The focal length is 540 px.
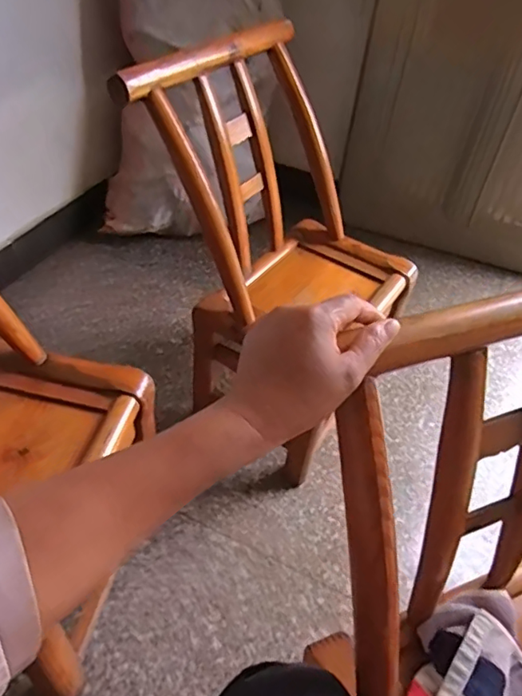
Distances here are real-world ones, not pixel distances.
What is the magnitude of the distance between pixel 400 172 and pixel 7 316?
1220 mm

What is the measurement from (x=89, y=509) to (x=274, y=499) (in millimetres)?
785

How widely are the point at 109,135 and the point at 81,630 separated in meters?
1.337

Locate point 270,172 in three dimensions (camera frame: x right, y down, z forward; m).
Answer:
(0.018, -0.319, 0.980)

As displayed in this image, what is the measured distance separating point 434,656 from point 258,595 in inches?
16.77

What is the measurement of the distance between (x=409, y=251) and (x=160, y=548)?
1.228m

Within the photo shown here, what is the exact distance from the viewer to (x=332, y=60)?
1627 millimetres

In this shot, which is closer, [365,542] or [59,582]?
[59,582]

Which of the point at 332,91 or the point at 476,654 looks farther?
the point at 332,91

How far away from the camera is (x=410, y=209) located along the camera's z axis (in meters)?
1.644

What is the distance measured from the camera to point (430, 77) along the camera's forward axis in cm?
140.4

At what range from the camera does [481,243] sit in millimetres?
1650

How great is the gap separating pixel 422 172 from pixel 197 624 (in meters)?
1.313

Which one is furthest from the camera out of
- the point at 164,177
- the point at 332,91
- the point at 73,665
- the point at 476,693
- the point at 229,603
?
the point at 332,91

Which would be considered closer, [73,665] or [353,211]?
[73,665]

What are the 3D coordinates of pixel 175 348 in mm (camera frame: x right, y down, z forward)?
(-209, 1, 1324)

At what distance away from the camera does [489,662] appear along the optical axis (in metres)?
0.541

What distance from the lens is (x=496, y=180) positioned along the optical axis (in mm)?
1537

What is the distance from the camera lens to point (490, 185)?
154.8 cm

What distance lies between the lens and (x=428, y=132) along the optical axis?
1.498 meters

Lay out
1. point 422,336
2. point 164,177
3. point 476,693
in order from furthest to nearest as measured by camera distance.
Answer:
1. point 164,177
2. point 476,693
3. point 422,336

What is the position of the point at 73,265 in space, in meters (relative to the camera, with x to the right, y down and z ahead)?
(-0.521, -0.229, 1.493)

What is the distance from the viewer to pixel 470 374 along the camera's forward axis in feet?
1.456
